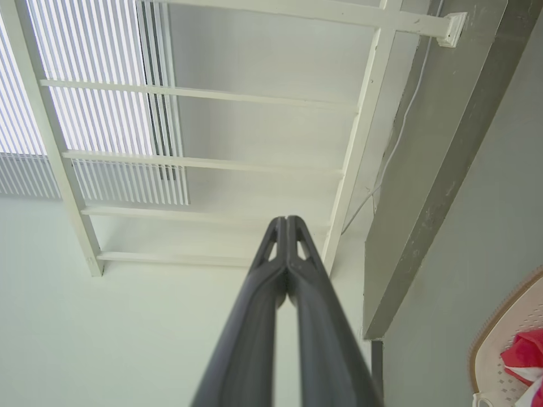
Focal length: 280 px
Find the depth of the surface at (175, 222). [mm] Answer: About 1050 mm.
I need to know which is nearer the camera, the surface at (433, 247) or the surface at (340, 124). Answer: Looks like the surface at (433, 247).
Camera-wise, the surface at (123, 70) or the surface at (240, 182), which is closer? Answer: The nearer one is the surface at (123, 70).
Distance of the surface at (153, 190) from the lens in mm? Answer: Estimated at 1013 mm.
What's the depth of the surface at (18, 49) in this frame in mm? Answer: Roughly 624 mm from the viewpoint.
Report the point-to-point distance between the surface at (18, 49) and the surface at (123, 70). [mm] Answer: ~229 mm
